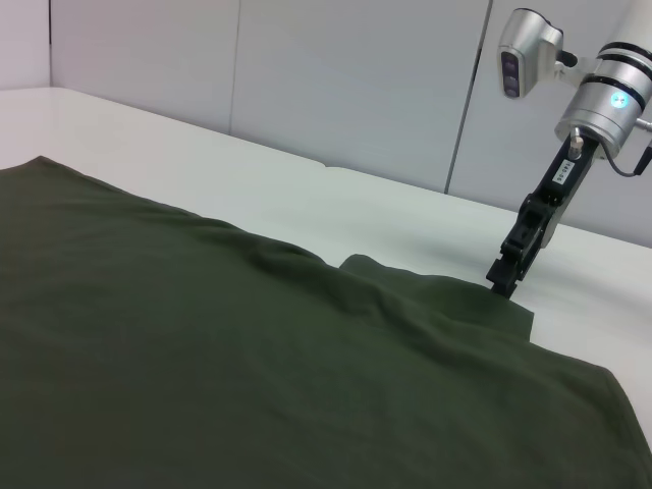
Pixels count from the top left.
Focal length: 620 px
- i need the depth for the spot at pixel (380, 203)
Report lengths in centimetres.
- 80.6 cm.
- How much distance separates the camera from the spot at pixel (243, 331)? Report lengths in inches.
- 18.2 in.
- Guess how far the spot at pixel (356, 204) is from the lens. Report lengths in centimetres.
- 78.7 cm.
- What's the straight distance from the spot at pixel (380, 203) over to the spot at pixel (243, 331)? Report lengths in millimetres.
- 390 mm.
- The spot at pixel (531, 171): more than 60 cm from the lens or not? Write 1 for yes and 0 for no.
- 1
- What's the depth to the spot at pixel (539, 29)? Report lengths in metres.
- 0.530 m.
